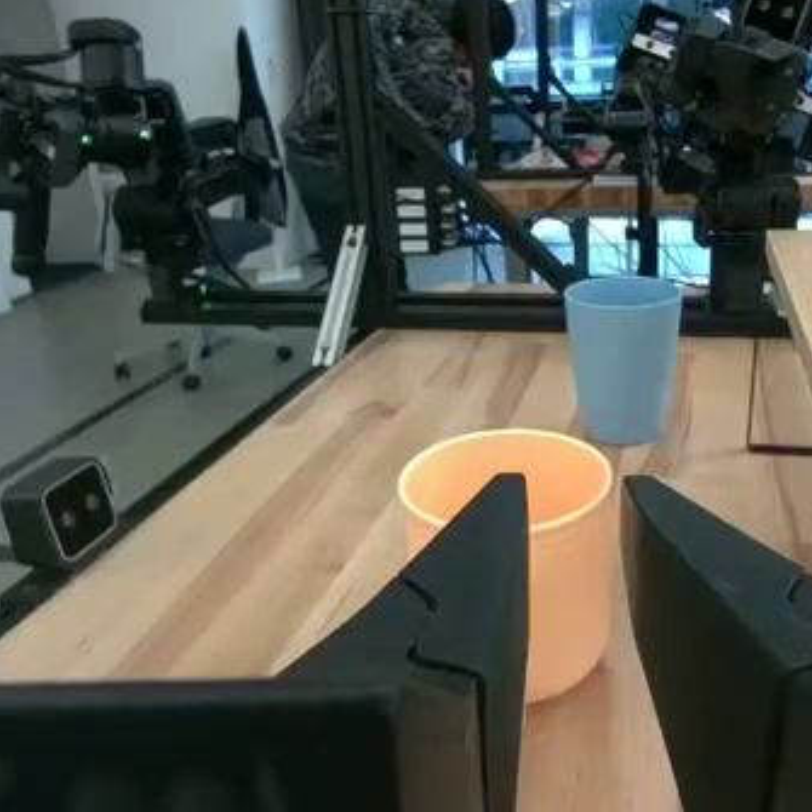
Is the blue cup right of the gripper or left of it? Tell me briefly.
Confirmed: right.

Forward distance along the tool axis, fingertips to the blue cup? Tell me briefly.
Something like 38.0 cm.

